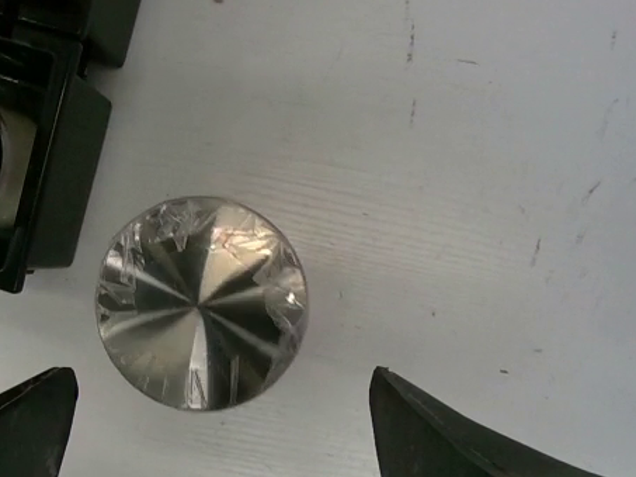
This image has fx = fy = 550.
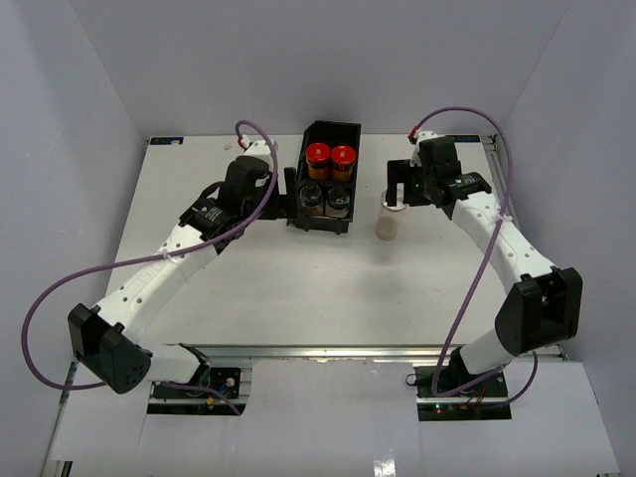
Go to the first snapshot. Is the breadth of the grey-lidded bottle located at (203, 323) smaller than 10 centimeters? Yes.
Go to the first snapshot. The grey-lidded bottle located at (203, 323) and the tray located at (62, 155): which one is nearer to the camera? The grey-lidded bottle.
